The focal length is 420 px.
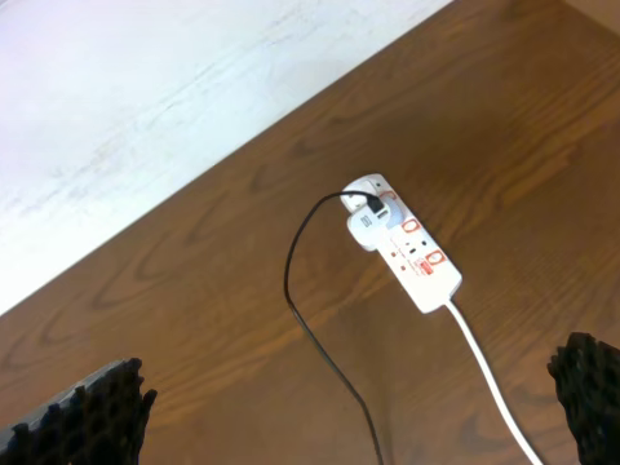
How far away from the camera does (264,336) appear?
1.913 feet

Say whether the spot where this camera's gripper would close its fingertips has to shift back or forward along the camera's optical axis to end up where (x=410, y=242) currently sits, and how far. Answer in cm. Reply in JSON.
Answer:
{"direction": "forward", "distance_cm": 43.6}

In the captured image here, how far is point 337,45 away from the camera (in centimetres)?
66.3

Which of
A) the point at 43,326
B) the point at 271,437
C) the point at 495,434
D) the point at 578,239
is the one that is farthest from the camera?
the point at 43,326

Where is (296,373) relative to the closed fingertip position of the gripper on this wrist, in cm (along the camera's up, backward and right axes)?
(-14.9, -45.1, -2.2)

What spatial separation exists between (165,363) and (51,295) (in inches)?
11.82

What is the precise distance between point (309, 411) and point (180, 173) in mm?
442

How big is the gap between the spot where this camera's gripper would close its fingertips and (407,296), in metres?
0.453

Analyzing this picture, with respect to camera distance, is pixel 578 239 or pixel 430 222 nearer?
pixel 578 239

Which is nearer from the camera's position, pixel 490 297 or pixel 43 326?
pixel 490 297

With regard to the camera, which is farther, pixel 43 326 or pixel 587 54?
pixel 43 326

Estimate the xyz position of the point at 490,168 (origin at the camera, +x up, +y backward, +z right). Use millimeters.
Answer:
(87, -553, 245)

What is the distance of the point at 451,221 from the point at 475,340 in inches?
6.14

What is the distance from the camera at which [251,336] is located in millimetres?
591

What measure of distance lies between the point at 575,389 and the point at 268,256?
22.11 inches

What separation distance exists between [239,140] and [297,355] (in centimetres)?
37.8

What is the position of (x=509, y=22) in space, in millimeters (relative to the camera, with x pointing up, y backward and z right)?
(329, -632, 313)

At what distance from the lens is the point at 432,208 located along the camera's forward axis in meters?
0.563

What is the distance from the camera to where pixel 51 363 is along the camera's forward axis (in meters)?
0.708

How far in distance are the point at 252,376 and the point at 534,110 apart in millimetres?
531

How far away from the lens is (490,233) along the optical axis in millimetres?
521

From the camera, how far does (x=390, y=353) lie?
0.510 m

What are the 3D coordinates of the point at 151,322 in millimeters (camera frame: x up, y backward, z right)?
(-139, -664, -244)

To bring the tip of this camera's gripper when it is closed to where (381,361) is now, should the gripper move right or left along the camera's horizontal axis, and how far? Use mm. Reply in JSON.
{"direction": "right", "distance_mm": 83}

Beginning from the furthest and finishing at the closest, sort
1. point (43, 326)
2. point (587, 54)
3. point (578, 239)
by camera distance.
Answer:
point (43, 326)
point (587, 54)
point (578, 239)

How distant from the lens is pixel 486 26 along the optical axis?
64.5 cm

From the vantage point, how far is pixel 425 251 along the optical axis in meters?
0.520
